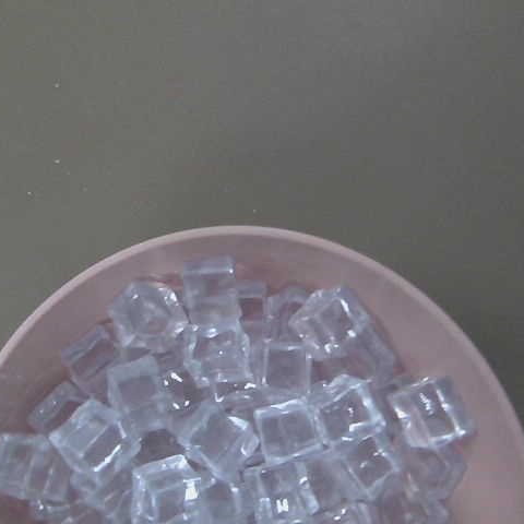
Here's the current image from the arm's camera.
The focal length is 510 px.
The ice located at x=429, y=406 width? Reply in plain English.
About 0.027 m across.
